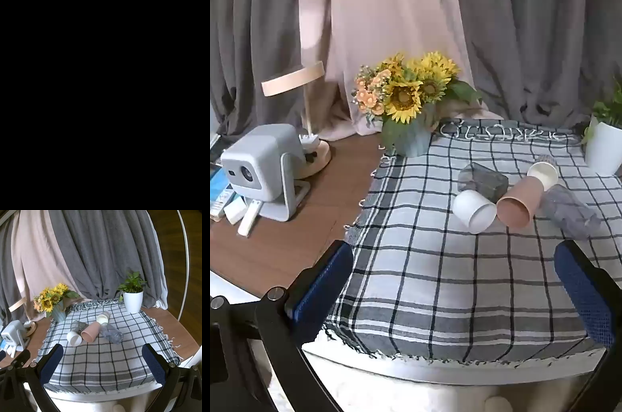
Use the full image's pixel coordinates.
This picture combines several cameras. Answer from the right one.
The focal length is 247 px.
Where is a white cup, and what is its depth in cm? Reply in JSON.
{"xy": [473, 211], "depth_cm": 42.0}
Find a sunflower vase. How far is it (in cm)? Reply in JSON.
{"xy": [411, 136], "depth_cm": 62.8}
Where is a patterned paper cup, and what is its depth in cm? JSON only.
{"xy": [543, 172], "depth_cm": 53.5}
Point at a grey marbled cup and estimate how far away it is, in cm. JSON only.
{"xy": [482, 180], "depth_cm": 51.2}
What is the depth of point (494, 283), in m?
0.37
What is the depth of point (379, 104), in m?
0.50
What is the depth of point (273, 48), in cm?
56.9
